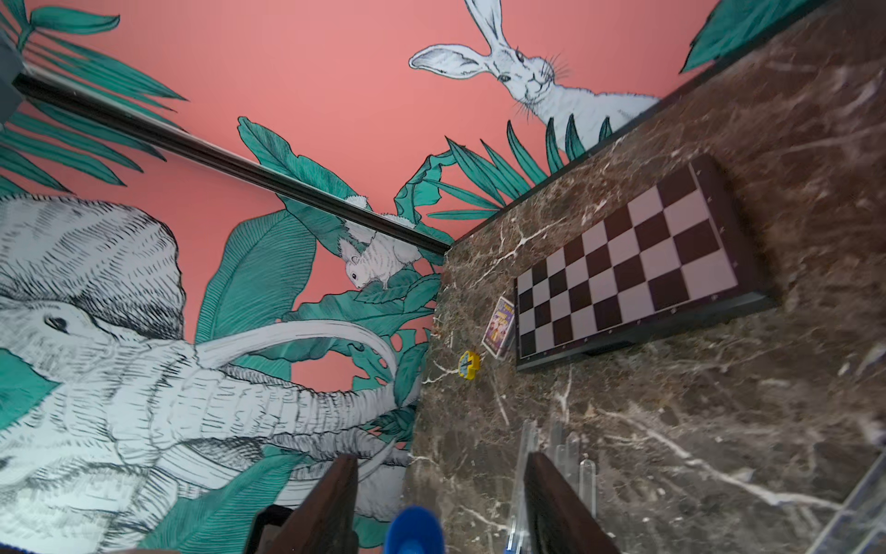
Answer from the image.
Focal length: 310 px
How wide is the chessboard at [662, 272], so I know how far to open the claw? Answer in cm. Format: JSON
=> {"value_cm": 14.4}
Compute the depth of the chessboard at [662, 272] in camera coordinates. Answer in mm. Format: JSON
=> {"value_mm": 300}
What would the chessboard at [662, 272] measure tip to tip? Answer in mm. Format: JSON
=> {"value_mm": 274}
